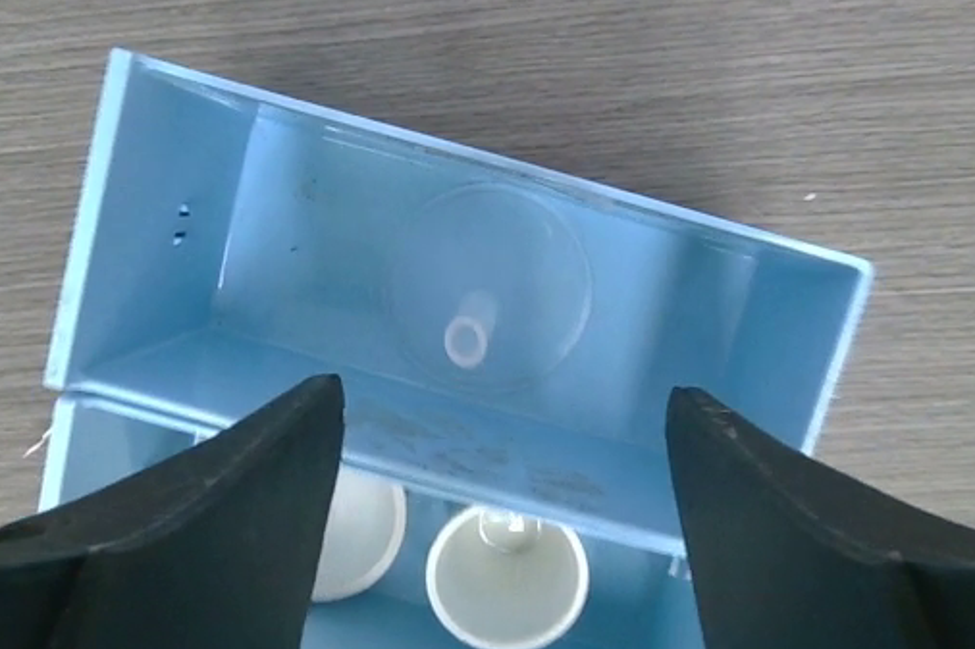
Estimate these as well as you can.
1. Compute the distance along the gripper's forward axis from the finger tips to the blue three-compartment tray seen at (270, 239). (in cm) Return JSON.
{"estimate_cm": 8.4}
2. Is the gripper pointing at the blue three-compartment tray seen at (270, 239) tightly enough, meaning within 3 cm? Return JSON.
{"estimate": false}
